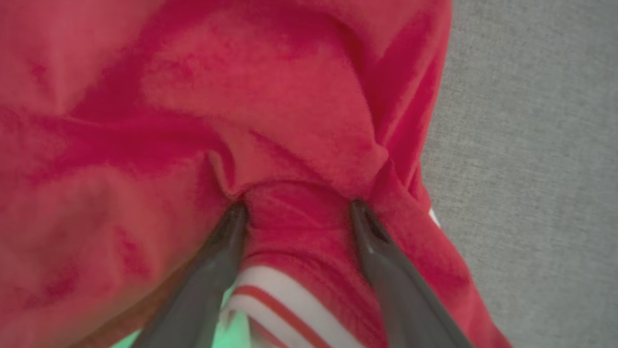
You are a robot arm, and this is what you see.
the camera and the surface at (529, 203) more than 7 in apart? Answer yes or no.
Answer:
No.
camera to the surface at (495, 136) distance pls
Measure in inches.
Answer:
Around 3.7 in.
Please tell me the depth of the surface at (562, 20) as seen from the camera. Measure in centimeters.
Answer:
Around 9.1 cm.
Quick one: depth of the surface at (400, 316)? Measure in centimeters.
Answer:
Around 6.4 cm.
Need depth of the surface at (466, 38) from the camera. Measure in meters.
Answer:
Around 0.090 m.
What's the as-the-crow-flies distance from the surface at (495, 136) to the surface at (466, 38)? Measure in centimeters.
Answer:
Around 3.7 cm.
